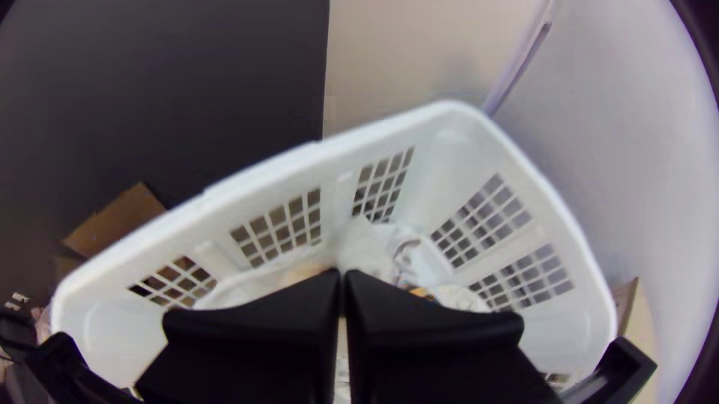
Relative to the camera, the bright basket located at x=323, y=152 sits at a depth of 22.5 cm.
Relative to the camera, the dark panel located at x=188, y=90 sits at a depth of 57.1 cm.
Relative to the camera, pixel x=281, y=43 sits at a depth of 63.6 cm.
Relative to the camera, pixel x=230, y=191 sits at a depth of 19.4 cm.
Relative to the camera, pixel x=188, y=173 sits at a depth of 82.0 cm.
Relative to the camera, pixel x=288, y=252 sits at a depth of 32.2 cm.
